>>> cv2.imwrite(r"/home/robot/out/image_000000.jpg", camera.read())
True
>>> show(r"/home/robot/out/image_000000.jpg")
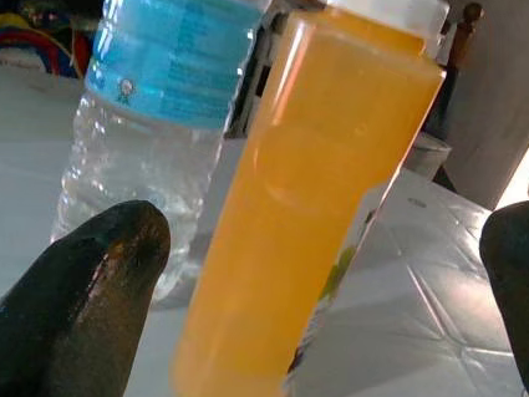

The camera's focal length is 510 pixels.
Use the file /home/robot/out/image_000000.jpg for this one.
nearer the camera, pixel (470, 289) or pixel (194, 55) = pixel (194, 55)
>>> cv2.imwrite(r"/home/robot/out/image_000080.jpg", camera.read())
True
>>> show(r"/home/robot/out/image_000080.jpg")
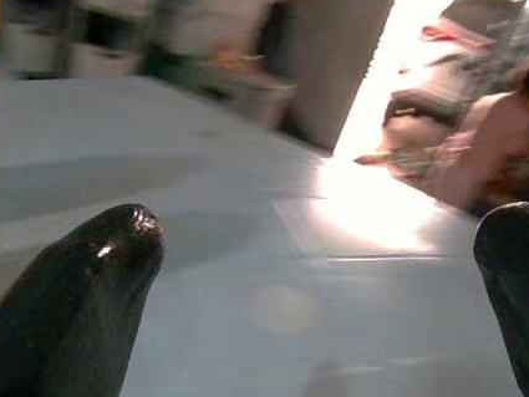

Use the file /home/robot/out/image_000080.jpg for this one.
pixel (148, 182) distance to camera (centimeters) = 41.9
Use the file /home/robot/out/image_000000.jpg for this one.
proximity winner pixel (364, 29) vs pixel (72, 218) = pixel (364, 29)
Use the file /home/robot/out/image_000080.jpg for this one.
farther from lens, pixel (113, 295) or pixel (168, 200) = pixel (168, 200)
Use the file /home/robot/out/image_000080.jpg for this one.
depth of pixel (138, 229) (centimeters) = 9.0
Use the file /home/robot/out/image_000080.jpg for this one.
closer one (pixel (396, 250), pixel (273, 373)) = pixel (273, 373)
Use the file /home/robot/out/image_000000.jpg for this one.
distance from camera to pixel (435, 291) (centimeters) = 36.7
